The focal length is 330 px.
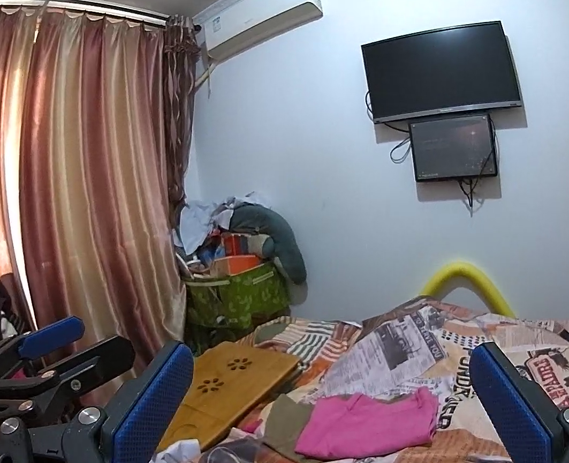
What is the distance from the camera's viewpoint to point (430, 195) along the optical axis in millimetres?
1480

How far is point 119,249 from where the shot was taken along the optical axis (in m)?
1.647

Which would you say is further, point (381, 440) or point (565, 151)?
point (565, 151)

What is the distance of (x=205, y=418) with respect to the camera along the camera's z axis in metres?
0.696

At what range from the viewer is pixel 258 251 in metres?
1.847

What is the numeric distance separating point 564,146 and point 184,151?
2.262 meters

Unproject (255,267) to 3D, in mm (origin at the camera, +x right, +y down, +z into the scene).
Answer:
(-163, 193, 1801)

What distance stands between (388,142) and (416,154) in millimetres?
189

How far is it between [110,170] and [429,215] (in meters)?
1.721

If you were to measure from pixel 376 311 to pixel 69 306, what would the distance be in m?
1.617

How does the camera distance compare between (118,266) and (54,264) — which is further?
(118,266)

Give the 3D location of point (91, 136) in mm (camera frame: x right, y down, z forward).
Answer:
(-1115, -549, 1602)

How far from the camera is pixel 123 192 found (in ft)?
5.693

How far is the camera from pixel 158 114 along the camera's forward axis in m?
2.002

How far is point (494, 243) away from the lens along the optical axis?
132.2 centimetres

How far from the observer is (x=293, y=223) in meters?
1.951

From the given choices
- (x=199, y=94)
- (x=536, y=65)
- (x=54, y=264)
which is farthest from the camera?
(x=199, y=94)

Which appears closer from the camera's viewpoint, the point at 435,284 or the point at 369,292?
the point at 435,284

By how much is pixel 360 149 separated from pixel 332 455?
4.825 feet

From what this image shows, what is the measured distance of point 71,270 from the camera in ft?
4.556

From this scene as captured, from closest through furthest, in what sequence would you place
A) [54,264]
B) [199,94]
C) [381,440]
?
[381,440] < [54,264] < [199,94]

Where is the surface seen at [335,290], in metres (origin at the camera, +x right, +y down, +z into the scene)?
(0.291, 0.338, 1.855)

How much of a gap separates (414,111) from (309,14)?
88.6cm
